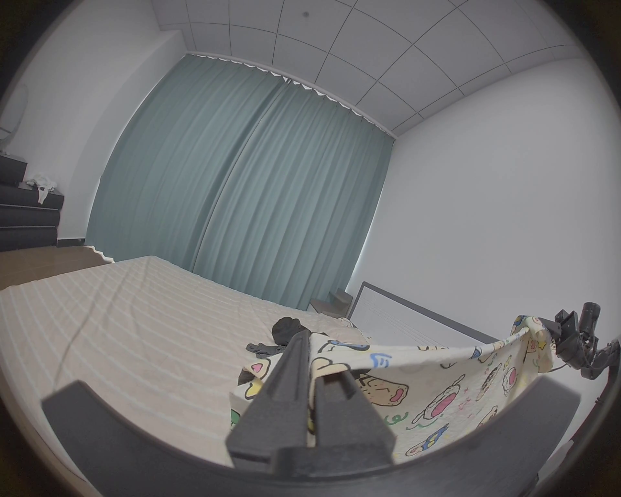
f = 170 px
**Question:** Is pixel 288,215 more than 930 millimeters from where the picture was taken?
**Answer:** Yep.

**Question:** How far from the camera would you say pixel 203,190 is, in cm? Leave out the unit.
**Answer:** 146.0

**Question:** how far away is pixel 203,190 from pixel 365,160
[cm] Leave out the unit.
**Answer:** 192.1

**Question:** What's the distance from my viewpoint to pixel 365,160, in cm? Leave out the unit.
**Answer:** 192.8

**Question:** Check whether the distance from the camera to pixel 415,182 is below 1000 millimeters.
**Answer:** Nope.

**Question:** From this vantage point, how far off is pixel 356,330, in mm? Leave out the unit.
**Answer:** 1169

